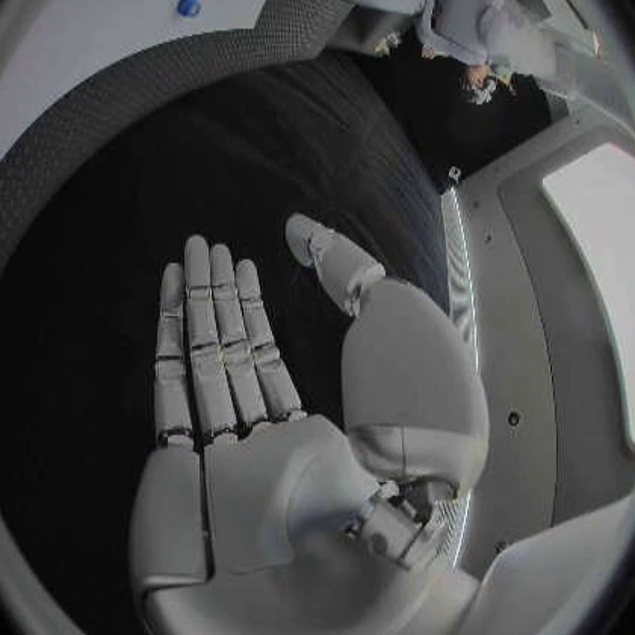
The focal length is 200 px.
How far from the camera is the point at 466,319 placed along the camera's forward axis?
162.0cm

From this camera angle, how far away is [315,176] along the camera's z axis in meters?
0.901

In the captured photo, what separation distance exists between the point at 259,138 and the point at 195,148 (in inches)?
11.63

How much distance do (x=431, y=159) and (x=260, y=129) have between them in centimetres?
258.5

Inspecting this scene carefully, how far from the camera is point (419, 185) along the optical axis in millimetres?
1921

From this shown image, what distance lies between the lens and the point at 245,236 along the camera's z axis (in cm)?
63.1

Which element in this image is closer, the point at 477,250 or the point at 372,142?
the point at 372,142

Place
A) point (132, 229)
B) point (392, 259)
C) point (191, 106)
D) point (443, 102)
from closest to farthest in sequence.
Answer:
point (132, 229), point (191, 106), point (392, 259), point (443, 102)

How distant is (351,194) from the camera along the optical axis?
41.67 inches

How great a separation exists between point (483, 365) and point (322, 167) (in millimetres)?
1656

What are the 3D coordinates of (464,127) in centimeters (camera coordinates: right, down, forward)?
(188.4, -185.0, 173.4)

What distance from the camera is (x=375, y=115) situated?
62.85 inches

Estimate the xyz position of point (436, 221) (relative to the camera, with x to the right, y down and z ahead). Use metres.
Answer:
(1.395, -0.872, 2.059)

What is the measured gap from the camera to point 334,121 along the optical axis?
1123 millimetres

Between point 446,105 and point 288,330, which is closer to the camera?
point 288,330

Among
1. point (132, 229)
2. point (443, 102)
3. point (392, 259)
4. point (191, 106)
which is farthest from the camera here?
point (443, 102)

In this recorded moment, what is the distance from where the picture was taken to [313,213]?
84.2 centimetres

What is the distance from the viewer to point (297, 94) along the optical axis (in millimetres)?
945

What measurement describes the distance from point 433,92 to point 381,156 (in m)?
1.379

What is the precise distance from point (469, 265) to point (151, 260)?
97.94 inches

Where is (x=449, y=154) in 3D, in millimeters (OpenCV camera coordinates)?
(1808, -1706, 2078)

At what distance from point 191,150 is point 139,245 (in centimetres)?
34.0

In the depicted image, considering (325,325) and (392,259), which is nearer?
(325,325)
